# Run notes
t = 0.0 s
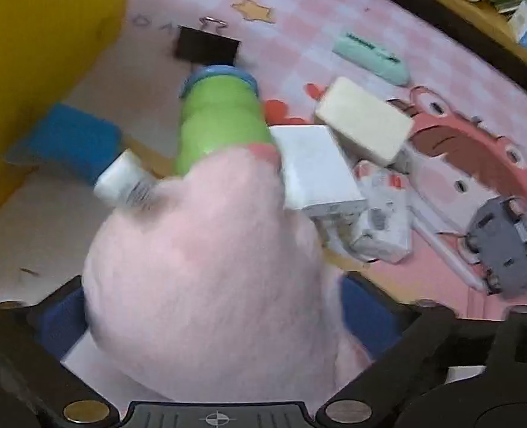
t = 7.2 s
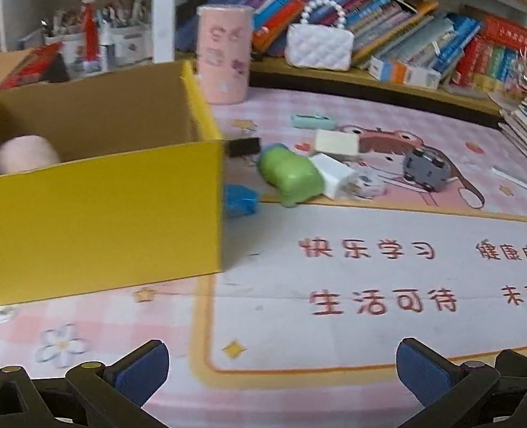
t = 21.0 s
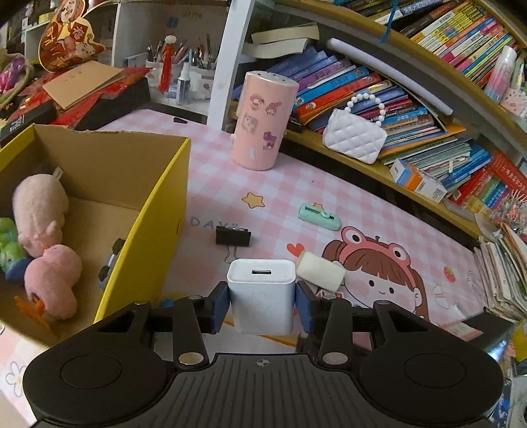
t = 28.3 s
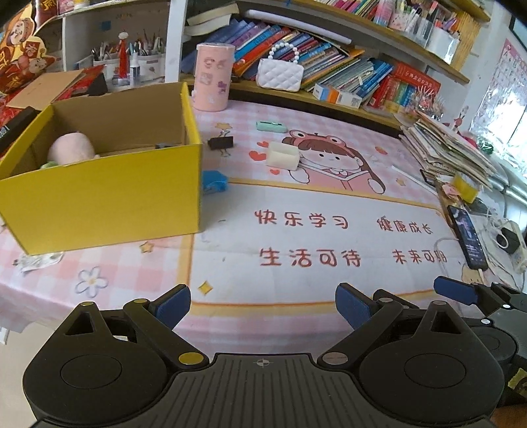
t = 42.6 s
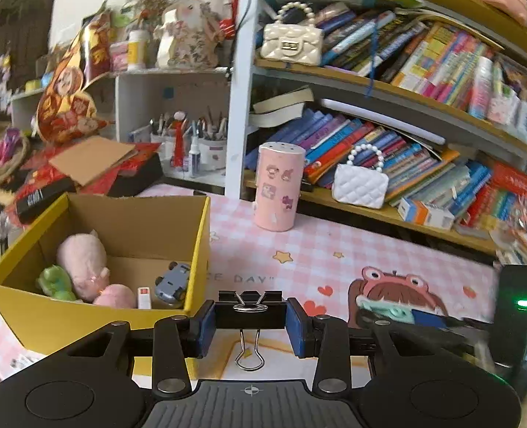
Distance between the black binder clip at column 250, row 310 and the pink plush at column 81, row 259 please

~29.5 centimeters

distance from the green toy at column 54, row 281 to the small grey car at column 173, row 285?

~16.3 centimeters

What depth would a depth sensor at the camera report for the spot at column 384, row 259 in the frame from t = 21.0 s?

~36.9 centimeters

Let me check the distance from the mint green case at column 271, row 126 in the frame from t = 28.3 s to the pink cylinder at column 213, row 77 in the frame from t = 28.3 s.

~17.7 centimeters

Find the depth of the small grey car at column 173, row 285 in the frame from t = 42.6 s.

~32.7 centimeters

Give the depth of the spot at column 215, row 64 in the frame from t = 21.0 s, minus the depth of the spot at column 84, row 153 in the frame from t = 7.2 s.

17.8 centimeters

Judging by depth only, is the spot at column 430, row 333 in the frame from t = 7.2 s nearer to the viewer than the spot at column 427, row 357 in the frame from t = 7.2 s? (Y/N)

N

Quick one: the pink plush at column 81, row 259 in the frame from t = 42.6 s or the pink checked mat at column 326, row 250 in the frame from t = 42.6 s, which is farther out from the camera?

the pink checked mat

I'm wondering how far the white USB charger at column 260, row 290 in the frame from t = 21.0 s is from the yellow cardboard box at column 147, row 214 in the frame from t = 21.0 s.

~9.3 centimeters

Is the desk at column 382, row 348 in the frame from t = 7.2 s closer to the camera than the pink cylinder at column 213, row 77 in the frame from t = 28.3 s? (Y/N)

Y

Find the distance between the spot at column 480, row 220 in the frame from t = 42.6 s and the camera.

~62.8 centimeters

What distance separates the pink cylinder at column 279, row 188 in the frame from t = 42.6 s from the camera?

~51.8 centimeters

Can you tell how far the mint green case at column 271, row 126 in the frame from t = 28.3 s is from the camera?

~50.8 centimeters

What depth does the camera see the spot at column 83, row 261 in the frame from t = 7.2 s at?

~25.2 centimeters

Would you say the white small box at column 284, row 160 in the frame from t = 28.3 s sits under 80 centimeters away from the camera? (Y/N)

Y

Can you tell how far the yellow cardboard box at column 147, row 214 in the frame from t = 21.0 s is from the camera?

~15.7 centimeters

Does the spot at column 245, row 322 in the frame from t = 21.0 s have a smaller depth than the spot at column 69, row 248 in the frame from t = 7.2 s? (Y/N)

Y

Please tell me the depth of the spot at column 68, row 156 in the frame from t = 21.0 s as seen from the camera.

~23.3 centimeters

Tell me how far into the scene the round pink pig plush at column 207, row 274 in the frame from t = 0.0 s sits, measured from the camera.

~11.5 centimeters

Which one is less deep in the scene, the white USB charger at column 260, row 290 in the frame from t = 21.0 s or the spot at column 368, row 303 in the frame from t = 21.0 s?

the white USB charger at column 260, row 290 in the frame from t = 21.0 s

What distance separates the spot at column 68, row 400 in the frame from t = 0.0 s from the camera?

~6.3 centimeters

